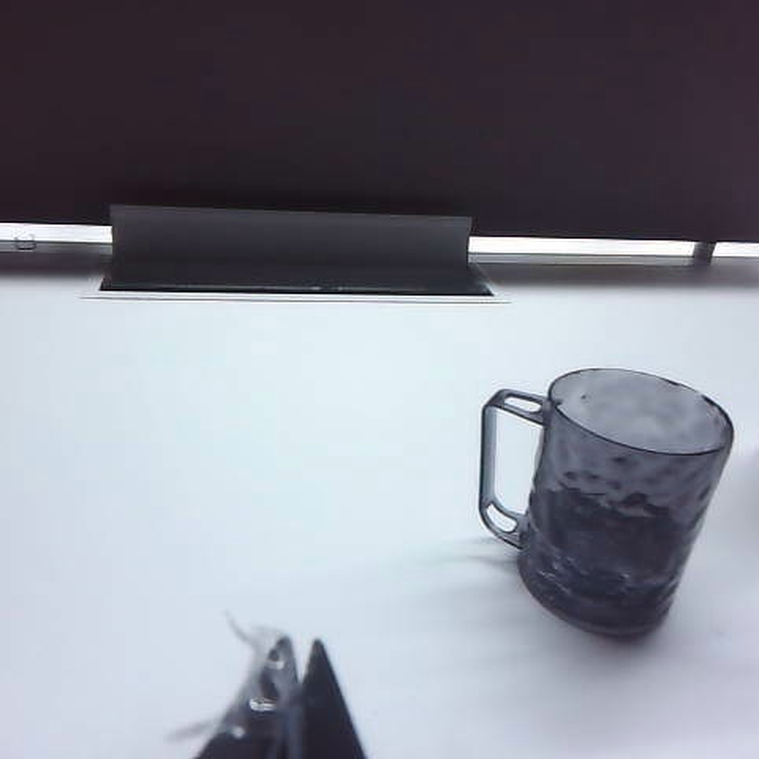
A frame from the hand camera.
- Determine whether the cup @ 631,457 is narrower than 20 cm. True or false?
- True.
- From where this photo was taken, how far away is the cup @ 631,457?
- ~28.3 cm.
